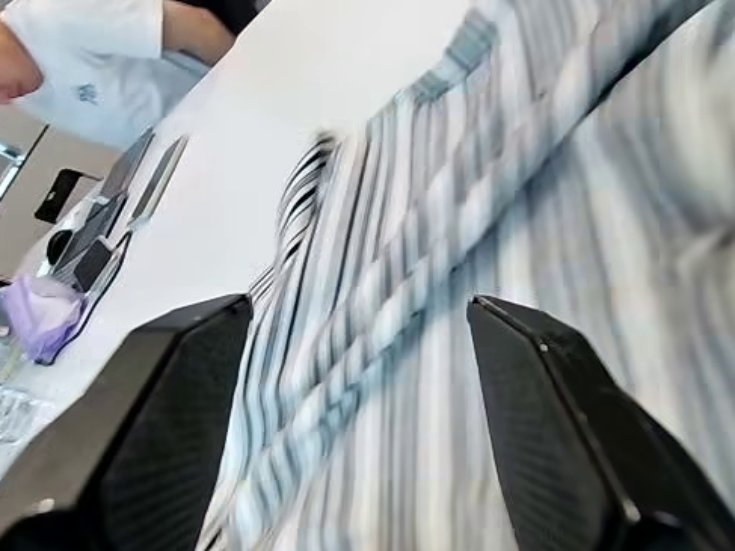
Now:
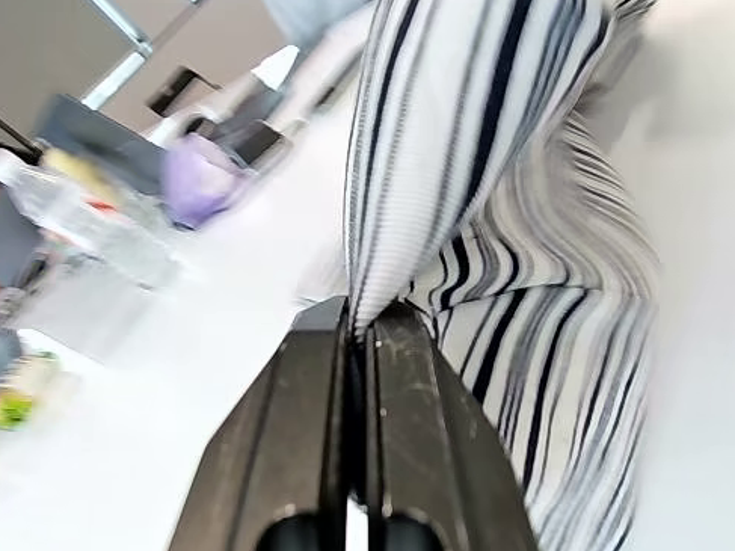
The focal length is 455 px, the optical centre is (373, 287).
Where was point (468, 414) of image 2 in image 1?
on the gripper
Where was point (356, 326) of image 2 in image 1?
moved
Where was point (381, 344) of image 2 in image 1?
moved
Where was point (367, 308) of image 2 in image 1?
moved
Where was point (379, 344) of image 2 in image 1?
moved
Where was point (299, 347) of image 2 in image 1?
on the gripper
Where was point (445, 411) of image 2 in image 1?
on the gripper
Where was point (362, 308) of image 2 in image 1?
moved
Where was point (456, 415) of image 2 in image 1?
on the gripper
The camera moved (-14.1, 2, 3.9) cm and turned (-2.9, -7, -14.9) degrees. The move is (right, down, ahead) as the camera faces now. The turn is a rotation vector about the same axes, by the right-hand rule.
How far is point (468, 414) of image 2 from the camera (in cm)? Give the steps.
Same point in image 1: it moves with the camera, so can't triangulate
Depth by eye ≈ 6.2 cm
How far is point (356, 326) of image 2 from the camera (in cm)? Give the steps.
Same point in image 1: it moved, so can't triangulate
Depth by eye ≈ 7.8 cm
